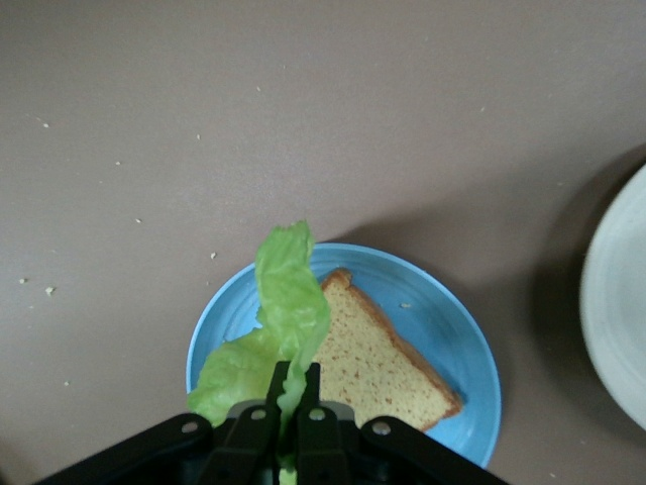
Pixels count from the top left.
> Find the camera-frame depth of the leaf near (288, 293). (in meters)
0.163 meters
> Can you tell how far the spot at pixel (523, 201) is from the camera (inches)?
9.2 inches
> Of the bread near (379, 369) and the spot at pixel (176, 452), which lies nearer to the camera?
the spot at pixel (176, 452)
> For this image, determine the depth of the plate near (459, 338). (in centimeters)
23.7 centimeters
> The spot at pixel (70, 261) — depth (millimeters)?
300 millimeters
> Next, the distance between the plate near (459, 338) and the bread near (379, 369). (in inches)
2.1 inches
